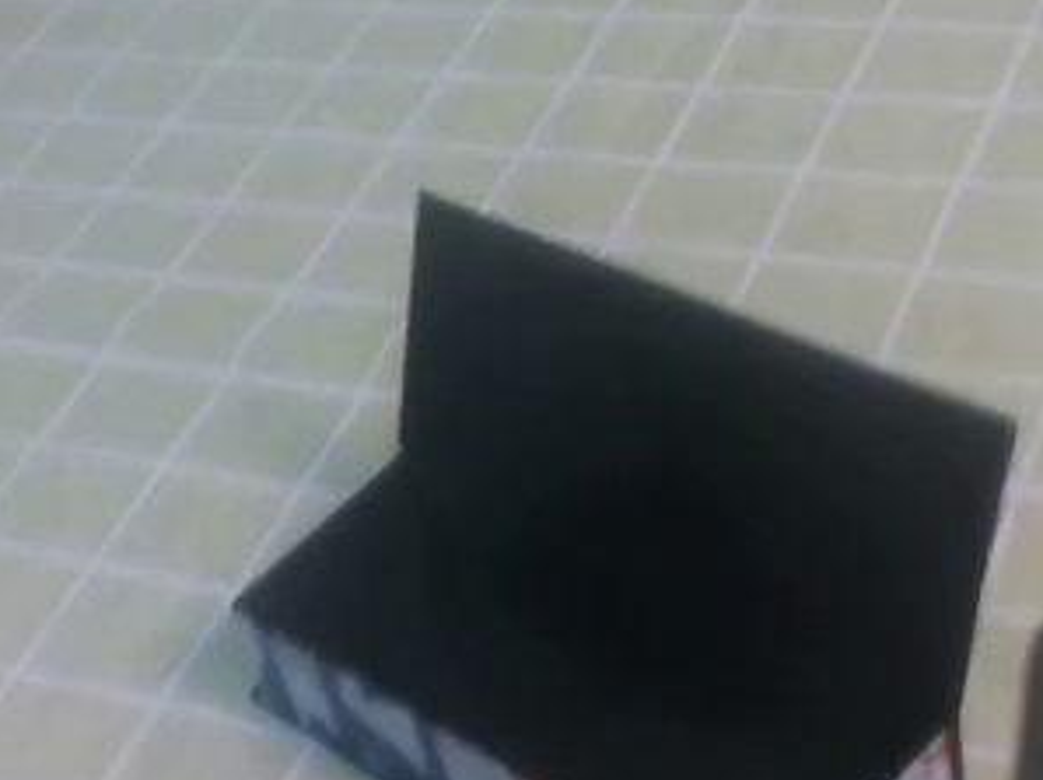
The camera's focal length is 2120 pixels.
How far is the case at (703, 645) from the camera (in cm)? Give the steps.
Actual size: about 16.5 cm
Edges: (362, 490), (961, 763)
Size in the image = sqrt((961 - 362)^2 + (763 - 490)^2) = 658 px
Depth = focal length * actual size / size in the image = 2120 * 16.5 / 658 = 53.2 cm
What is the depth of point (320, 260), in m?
0.692
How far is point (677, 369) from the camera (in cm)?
46.2
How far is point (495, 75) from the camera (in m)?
0.751
